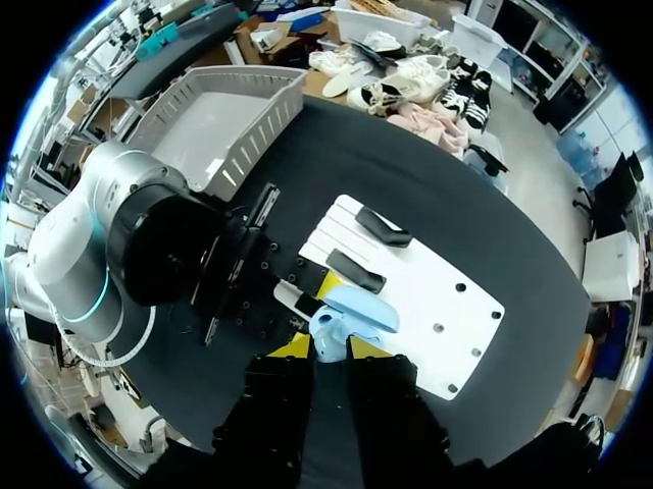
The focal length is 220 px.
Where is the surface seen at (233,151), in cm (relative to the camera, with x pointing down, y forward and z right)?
(-13.1, 22.6, -12.2)

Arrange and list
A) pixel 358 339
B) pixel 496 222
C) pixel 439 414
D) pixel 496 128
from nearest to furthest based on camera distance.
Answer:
1. pixel 358 339
2. pixel 439 414
3. pixel 496 222
4. pixel 496 128

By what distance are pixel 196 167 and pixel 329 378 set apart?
1.329ft

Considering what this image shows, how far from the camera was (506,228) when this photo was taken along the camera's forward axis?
264 mm

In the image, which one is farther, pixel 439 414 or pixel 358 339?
pixel 439 414

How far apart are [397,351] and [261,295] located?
18.7 centimetres

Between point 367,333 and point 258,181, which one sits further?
point 258,181

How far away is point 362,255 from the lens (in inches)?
10.30

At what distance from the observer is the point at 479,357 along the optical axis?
0.756 ft

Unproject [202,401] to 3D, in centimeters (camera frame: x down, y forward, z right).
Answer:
(24.0, 24.5, -21.0)

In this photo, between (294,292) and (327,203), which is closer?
(294,292)

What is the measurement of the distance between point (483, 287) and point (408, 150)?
23.6 cm

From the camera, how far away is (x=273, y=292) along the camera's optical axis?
0.853ft

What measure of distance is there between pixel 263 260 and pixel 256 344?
0.17 m

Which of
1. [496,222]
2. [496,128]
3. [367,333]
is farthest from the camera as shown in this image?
[496,128]

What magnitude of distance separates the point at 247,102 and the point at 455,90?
70.9 centimetres

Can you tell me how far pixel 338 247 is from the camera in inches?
10.43

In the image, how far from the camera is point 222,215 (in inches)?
5.22

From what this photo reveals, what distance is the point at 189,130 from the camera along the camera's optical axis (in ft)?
1.08

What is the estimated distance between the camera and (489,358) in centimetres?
23.5

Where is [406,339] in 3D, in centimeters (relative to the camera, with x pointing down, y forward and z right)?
(10.5, 24.2, 9.4)

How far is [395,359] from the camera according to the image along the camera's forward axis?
0.09 m

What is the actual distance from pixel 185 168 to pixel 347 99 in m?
0.53
